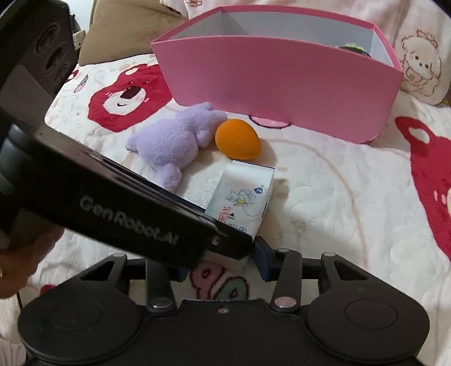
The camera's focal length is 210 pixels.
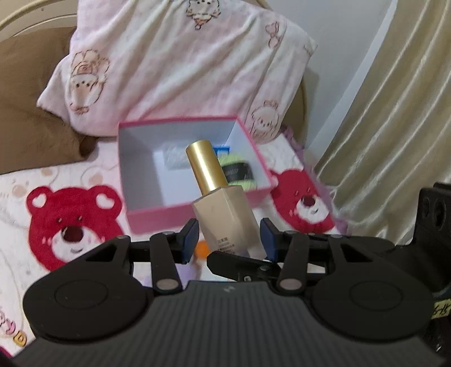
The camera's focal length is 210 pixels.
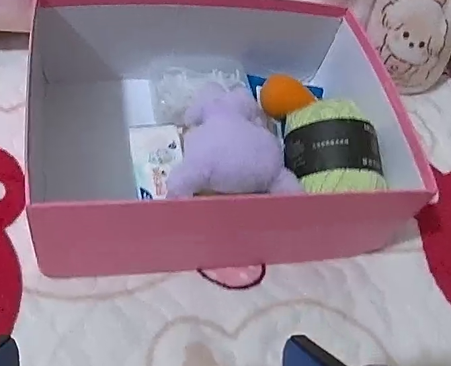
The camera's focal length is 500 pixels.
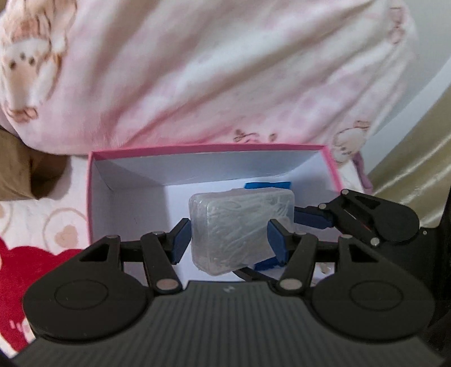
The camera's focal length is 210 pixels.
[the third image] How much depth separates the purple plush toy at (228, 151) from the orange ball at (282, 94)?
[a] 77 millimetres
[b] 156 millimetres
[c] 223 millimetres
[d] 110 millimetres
[a] 77 millimetres
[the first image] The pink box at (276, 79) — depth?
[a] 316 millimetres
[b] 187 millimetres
[b] 187 millimetres
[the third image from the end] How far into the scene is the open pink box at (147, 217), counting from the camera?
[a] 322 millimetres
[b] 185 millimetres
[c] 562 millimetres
[a] 322 millimetres
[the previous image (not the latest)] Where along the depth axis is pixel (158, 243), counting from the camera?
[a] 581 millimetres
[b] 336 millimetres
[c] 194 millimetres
[b] 336 millimetres
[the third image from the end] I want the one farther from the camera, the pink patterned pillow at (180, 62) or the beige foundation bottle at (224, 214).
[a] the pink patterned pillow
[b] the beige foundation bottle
[a] the pink patterned pillow
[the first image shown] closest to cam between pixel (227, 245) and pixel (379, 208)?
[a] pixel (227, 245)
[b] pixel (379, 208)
[a] pixel (227, 245)
